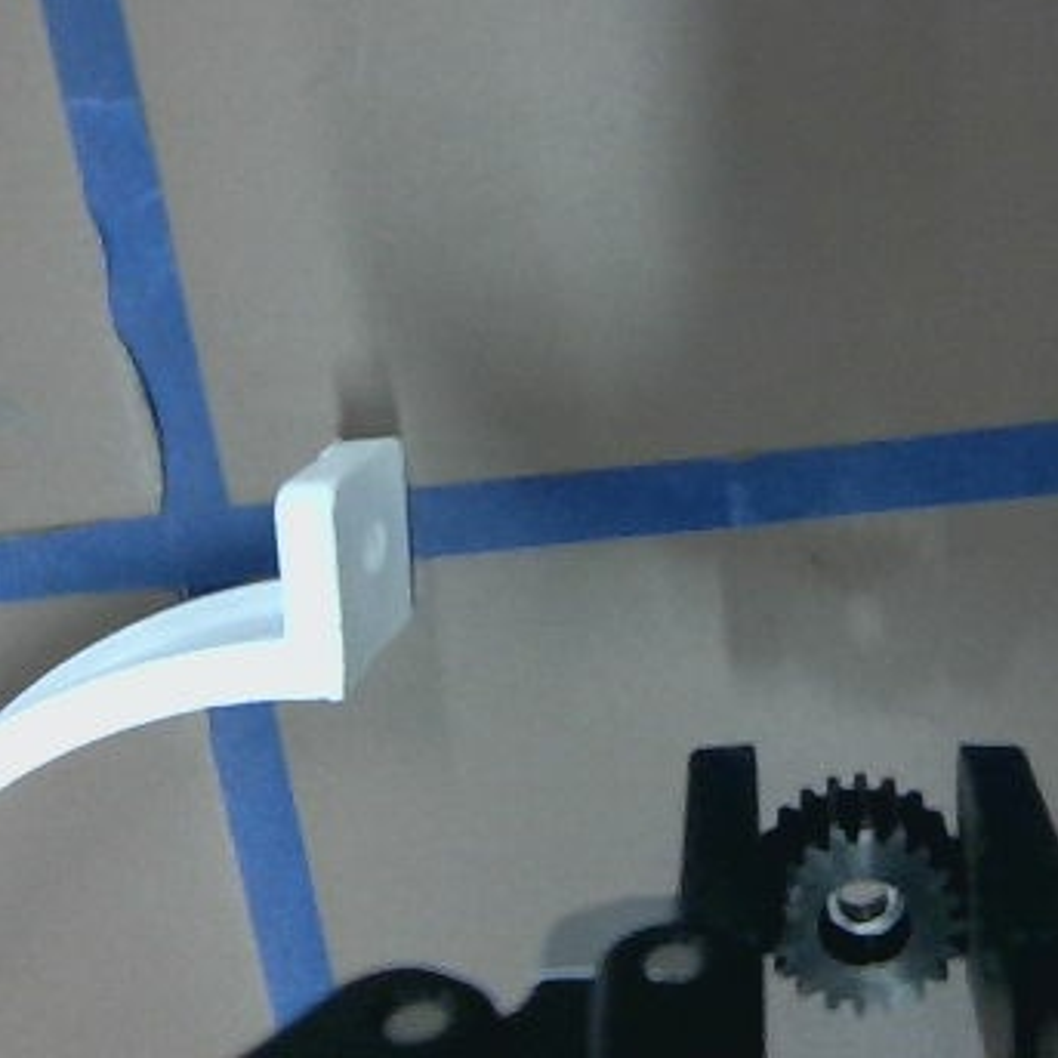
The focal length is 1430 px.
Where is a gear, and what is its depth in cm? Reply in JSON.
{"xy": [865, 855], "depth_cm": 13.9}
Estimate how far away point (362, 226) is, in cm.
17.8
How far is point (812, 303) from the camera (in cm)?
17.9
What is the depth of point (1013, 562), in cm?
18.7
